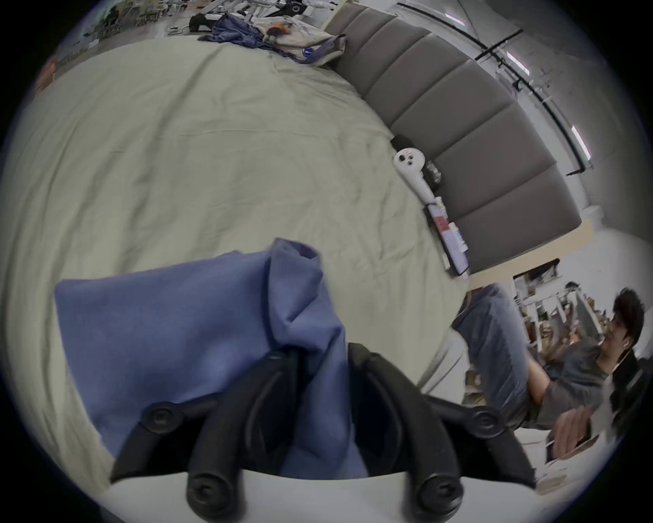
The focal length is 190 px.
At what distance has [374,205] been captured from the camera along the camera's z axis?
0.262 metres

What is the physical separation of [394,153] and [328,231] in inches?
13.17

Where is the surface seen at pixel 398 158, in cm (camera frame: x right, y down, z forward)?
(15.5, -22.5, 36.1)

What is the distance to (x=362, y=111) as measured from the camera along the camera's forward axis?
406mm

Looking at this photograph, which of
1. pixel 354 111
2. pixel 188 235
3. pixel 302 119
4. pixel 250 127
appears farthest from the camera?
pixel 354 111

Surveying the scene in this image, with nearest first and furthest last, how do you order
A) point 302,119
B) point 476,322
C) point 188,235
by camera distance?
1. point 188,235
2. point 302,119
3. point 476,322

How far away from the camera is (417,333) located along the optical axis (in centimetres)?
22.5

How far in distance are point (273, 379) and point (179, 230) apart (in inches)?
4.99

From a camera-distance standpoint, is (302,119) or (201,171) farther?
(302,119)

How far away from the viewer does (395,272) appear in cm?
23.7

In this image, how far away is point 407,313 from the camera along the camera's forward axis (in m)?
0.224

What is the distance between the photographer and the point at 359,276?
0.201 m

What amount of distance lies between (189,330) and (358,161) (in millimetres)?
311

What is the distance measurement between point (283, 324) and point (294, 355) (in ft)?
0.054

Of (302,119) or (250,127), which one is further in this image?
(302,119)

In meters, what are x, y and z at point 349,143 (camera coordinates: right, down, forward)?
(0.039, -0.205, 0.294)

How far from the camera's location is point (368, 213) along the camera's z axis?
24.9cm

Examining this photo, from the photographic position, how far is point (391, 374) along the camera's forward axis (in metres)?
0.068

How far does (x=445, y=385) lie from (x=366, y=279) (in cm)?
23.5

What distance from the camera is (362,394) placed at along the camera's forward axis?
73mm

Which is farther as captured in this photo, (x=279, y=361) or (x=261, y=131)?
(x=261, y=131)

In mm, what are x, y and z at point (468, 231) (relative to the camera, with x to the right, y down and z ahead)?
(356, -79, 396)

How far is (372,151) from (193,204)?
0.330 meters
